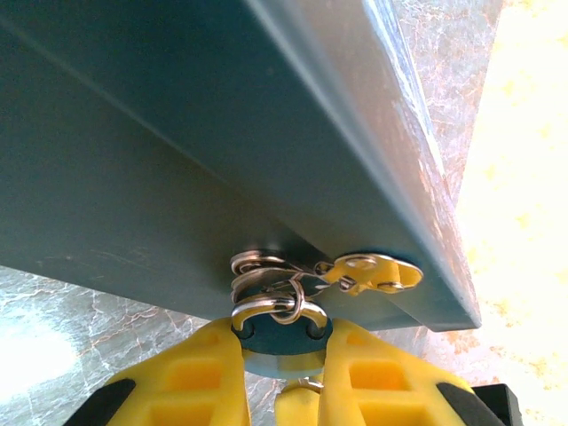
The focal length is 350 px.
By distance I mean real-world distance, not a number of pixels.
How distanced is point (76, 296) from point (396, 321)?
0.123 metres

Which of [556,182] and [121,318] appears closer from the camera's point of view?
[121,318]

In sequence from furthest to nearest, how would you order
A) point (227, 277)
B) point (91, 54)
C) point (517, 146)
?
point (517, 146) > point (227, 277) > point (91, 54)

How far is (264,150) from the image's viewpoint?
0.139 ft

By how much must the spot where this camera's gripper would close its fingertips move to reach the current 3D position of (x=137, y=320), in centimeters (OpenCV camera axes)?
(-6.6, 1.4, 6.4)

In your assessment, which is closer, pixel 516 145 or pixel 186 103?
pixel 186 103

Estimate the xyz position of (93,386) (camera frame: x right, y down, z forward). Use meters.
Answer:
(-0.080, 0.074, 0.148)

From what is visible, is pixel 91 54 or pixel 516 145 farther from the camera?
pixel 516 145

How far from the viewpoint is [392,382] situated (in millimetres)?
70

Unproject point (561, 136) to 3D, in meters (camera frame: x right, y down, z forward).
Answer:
(0.430, -0.119, 0.528)

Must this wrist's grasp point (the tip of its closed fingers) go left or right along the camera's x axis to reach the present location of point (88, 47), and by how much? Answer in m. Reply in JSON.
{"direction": "left", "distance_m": 0.019}

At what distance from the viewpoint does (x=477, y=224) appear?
588 mm

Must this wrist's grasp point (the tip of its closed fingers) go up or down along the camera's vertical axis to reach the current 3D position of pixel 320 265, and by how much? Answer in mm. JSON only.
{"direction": "up", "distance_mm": 23}

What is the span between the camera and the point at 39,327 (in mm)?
128

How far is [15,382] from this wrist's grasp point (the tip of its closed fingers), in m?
0.106

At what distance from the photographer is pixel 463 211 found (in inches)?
23.72

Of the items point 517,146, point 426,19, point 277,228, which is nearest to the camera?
point 277,228

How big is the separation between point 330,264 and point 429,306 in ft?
0.116

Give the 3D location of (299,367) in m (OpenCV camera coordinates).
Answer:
(0.005, 0.039, 0.089)

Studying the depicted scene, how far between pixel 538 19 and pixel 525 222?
328 mm

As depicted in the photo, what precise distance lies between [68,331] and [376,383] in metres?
0.122

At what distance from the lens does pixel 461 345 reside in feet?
1.920

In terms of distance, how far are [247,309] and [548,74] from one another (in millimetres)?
678

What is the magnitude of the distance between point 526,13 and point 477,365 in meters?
0.584

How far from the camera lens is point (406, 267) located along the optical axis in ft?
0.215

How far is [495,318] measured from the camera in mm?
560

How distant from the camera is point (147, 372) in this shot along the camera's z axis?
0.067 meters
